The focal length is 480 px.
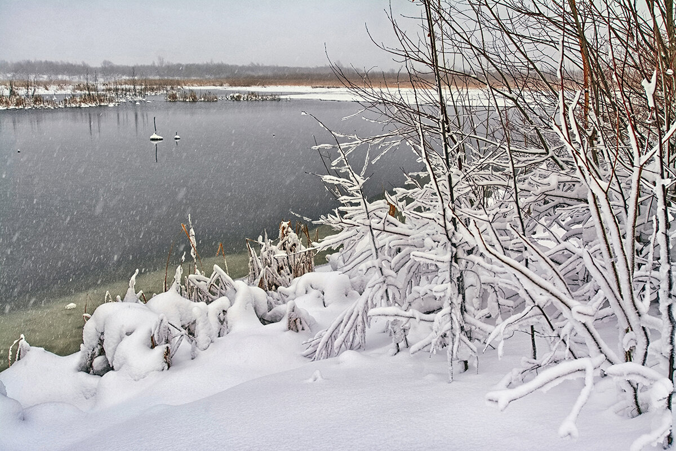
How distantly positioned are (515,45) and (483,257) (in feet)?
3.64

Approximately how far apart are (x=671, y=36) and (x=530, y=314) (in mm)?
1376

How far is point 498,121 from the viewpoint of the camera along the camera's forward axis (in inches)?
113

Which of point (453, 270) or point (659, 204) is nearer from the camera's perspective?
point (659, 204)

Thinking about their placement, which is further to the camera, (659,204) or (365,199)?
(365,199)

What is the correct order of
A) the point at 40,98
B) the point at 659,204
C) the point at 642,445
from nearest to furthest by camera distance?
the point at 642,445
the point at 659,204
the point at 40,98

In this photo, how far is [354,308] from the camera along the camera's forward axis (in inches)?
111

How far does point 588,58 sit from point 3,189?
14.4 metres

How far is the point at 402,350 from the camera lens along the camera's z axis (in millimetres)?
2598

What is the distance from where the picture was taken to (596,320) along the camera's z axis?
2.32 m

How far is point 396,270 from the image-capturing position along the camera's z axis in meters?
2.85

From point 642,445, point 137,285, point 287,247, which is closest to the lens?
point 642,445

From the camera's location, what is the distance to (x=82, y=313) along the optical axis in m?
6.14

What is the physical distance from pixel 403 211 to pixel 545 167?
0.97 m

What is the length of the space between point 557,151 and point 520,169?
22.2 inches

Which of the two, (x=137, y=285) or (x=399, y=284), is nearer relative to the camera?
(x=399, y=284)

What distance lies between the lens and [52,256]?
27.3ft

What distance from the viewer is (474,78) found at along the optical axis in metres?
2.73

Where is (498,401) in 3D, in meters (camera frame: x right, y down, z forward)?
(0.37, 0.40, 1.11)

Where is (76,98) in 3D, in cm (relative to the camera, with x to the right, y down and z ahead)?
(-2187, -1059, 4044)

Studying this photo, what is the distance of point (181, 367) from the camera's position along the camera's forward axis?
9.87ft

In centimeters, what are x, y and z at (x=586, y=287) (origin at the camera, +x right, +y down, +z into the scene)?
(124, 31, 242)

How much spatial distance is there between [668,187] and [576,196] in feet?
1.47
